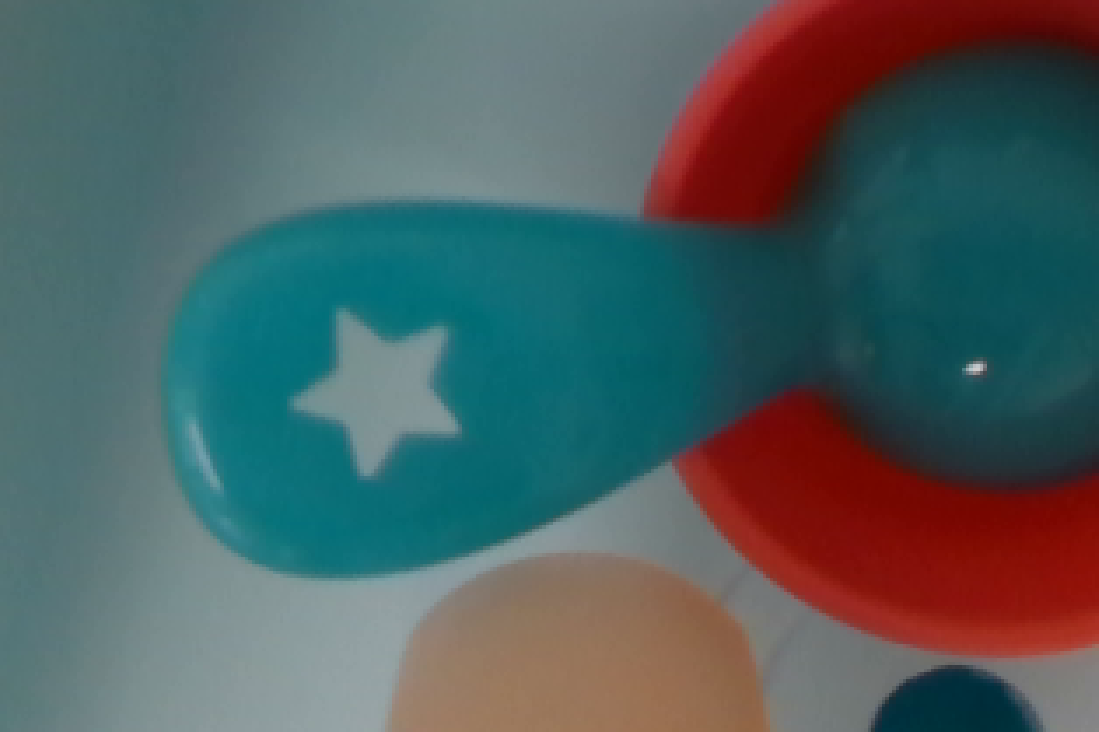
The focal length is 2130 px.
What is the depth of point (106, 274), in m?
0.205
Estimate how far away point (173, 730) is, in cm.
22.1
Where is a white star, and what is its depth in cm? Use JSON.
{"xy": [376, 394], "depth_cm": 15.8}
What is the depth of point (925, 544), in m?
0.184
